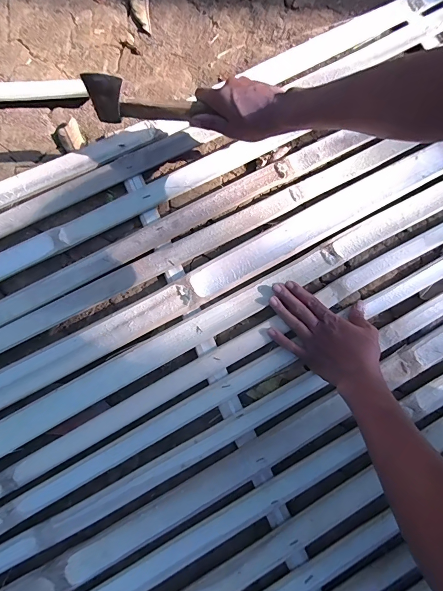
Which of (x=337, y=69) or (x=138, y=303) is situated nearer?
(x=138, y=303)

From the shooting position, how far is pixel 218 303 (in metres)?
0.49

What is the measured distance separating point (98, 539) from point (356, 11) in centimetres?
95.7

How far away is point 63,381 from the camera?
0.47 metres

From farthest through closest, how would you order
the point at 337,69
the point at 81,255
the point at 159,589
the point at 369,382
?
1. the point at 337,69
2. the point at 81,255
3. the point at 159,589
4. the point at 369,382

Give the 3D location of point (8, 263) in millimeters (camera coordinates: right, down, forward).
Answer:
(-320, -47, 504)

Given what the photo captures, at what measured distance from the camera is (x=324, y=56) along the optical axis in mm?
599

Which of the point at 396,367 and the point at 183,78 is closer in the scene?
the point at 396,367

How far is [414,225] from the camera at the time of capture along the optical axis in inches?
21.57

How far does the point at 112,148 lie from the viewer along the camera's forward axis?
0.55 m

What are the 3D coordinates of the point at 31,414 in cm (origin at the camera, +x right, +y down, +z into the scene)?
(-25.9, 16.2, 45.6)

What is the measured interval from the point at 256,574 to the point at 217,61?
79.6 cm

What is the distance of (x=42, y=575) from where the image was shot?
406mm

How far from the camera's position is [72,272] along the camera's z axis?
503mm

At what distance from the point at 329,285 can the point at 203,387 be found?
24.1 centimetres

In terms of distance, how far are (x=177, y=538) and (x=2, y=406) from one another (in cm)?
29.4

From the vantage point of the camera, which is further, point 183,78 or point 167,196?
point 183,78

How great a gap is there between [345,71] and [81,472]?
0.76 metres

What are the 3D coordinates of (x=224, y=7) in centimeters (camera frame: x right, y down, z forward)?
(0.5, -53.7, 62.6)

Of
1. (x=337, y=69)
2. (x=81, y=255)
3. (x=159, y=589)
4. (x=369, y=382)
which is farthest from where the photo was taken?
(x=337, y=69)

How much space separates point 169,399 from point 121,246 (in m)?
0.24

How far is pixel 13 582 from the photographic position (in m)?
0.40

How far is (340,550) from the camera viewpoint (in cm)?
44.2
